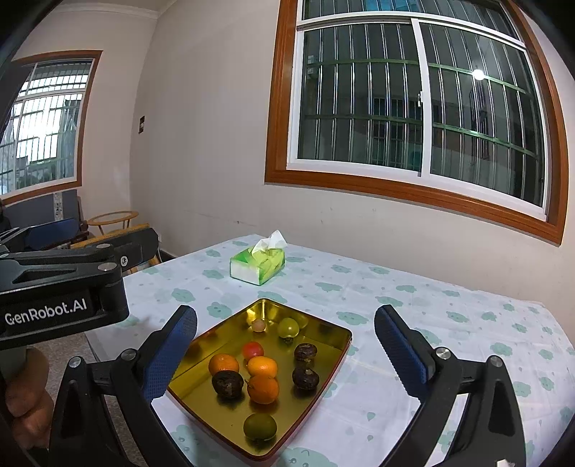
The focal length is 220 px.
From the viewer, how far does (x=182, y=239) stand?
165.8 cm

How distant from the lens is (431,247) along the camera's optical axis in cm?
75.2

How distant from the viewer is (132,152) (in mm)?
2050

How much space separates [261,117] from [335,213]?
2.138 ft

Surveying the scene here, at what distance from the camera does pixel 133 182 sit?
6.890 feet

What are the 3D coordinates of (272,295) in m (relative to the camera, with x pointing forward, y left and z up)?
(0.490, 0.031, -0.115)

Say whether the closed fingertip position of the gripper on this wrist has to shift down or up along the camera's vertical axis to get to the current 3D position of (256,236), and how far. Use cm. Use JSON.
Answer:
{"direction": "up", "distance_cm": 7.0}

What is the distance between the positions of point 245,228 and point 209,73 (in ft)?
3.86

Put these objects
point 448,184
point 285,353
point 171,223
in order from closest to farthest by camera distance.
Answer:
point 285,353, point 448,184, point 171,223

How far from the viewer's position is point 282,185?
106.5 centimetres

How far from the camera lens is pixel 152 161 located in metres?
1.76

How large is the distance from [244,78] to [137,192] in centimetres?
181.5

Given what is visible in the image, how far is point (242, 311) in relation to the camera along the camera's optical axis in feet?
1.14

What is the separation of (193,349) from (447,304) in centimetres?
58.4

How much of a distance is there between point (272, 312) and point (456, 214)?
786 mm

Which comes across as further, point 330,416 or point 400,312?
point 400,312

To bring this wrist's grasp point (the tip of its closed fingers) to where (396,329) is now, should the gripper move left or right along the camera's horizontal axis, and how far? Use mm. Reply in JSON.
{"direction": "right", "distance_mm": 49}

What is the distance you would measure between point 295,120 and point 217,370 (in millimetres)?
1168

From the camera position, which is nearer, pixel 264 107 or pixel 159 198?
pixel 264 107

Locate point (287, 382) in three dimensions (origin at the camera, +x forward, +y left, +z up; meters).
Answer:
(0.264, -0.002, -0.192)

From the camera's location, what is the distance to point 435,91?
2.269 ft

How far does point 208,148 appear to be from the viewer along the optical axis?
129.2 centimetres

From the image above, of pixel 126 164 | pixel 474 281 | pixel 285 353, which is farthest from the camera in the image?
pixel 126 164

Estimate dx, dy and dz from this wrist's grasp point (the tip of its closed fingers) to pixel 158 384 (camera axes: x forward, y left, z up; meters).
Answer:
(-0.065, 0.052, -0.020)

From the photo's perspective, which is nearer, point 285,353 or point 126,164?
point 285,353

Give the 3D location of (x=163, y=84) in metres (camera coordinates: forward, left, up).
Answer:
(1.499, 1.213, 1.581)

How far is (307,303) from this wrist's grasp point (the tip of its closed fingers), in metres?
0.35
